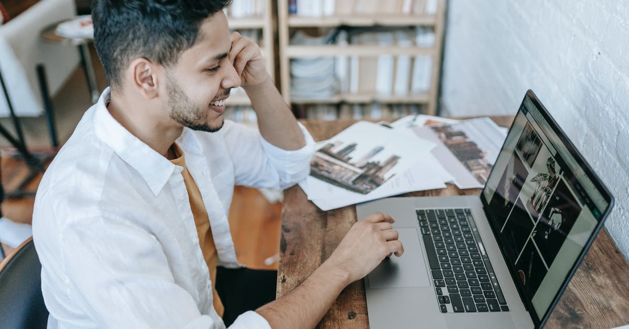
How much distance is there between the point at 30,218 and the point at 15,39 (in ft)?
3.64

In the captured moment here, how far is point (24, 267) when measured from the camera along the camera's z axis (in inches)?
34.0

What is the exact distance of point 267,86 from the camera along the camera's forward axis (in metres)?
1.21

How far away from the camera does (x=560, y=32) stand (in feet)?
4.05

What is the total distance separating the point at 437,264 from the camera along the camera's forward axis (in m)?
0.92

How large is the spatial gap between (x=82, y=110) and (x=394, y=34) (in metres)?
2.24

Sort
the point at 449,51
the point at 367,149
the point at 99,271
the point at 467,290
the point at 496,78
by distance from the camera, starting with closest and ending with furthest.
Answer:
the point at 99,271
the point at 467,290
the point at 367,149
the point at 496,78
the point at 449,51

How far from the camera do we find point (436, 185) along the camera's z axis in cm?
116

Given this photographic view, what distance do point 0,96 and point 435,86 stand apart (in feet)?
8.24

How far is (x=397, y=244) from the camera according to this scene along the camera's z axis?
3.05 feet

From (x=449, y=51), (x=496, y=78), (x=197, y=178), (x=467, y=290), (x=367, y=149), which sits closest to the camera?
(x=467, y=290)

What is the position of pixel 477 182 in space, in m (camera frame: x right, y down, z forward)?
(0.40, 0.04, 1.17)

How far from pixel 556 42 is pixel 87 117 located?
1149mm

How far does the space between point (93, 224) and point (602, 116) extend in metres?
1.03

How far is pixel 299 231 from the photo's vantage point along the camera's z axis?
1035 mm

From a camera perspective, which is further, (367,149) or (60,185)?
(367,149)

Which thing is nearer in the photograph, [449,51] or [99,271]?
[99,271]

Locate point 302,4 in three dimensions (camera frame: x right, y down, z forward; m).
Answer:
(-0.06, -0.78, 2.35)

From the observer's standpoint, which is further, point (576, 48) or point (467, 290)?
point (576, 48)

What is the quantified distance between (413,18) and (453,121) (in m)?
1.04

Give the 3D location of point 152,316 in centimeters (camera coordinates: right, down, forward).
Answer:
(-24, 23, 72)

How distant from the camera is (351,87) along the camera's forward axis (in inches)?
103

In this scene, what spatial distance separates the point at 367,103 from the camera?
2.74 m
